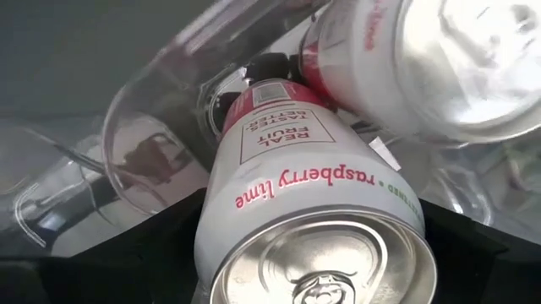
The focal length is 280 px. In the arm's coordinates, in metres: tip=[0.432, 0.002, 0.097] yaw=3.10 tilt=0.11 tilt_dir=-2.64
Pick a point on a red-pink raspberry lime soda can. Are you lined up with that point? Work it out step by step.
Red-pink raspberry lime soda can: pixel (305, 203)
Where the gripper would land: (298, 202)
Offset right in the image ≈ -0.007 m (as if seen from straight overhead; perspective puts the point's pixel right of the landing spot)
Offset up in the image ≈ 0.022 m
Image right, in the arm's axes = (cos(yaw), sin(yaw)) = (cos(3.10), sin(3.10)) = (-0.999, 0.042)
Image up, in the arm's axes = (-sin(yaw), cos(yaw)) = (-0.042, -0.999)
Move = offset right · image right + offset up · image up = -0.007 · (-0.999, 0.042) + 0.022 · (-0.042, -0.999) = (0.006, -0.022) m
Goal = tip + move = (0.432, 0.002) + (0.006, -0.022) = (0.438, -0.020) m
Distance to move = √(0.006² + (-0.022)²) = 0.023 m
Lined up (within 0.02 m)? 0.023 ≥ 0.02, so no
